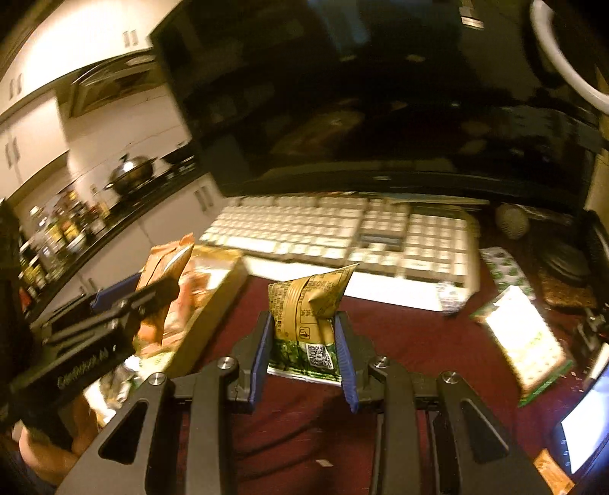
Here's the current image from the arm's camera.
> Give me the range from the camera to point (147,276). Report lengths in mm.
153 mm
> How much distance lies between point (296,71) and point (209,269), point to point? Report lengths in mm.
331 mm
> Could you estimate how far point (209,269) is from the camera? Report lengths in mm.
362 mm
> How far from the camera would you say point (174,145) is? Report lengths in mm.
1411 mm
